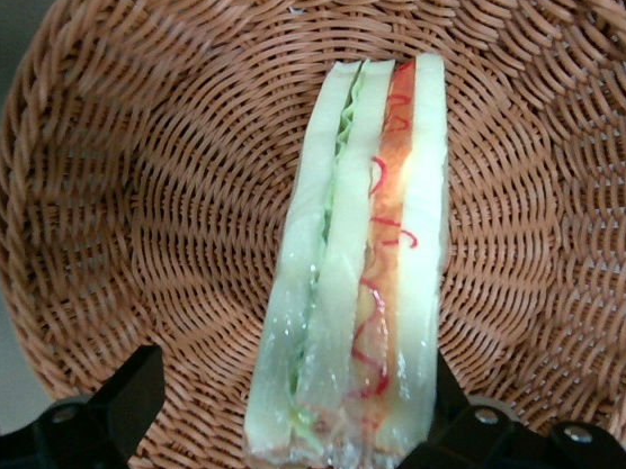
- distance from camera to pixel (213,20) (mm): 187
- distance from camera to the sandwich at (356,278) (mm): 132
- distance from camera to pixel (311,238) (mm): 142
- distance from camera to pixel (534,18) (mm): 166
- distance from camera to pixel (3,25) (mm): 220
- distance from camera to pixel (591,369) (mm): 194
